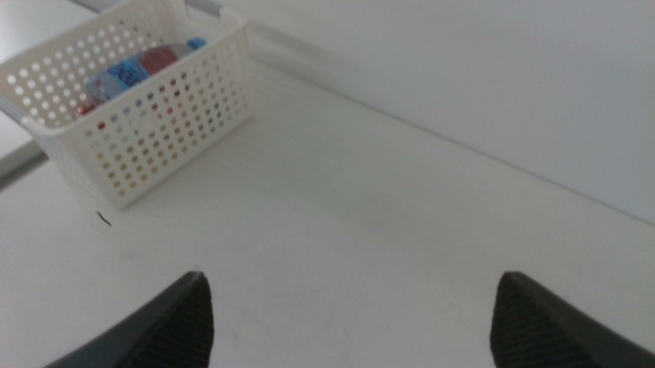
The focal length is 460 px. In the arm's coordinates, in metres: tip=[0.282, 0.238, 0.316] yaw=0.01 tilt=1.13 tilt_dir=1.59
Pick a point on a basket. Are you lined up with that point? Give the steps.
Basket: at (119, 147)
Where the gripper would land if lowered vertically: below the picture
Offset right in the picture ≈ -0.238 m
Offset up in the picture ≈ 0.314 m
Picture right, in the arm's axes = (cos(yaw), sin(yaw)) = (cos(0.01), sin(0.01)) = (1.000, 0.010)
Picture up, in the arm's axes = (-sin(yaw), cos(yaw)) = (-0.010, 1.000)
Move = offset right × picture right + offset up × picture up = -0.238 × (1.000, 0.010) + 0.314 × (-0.010, 1.000) = (-0.241, 0.312) m
Target = tip + move = (0.282, 0.238) + (-0.241, 0.312) = (0.041, 0.550) m
Length of the move = √((-0.241)² + 0.312²) = 0.394 m
Lined up (within 0.02 m)? 0.394 ≥ 0.02, so no
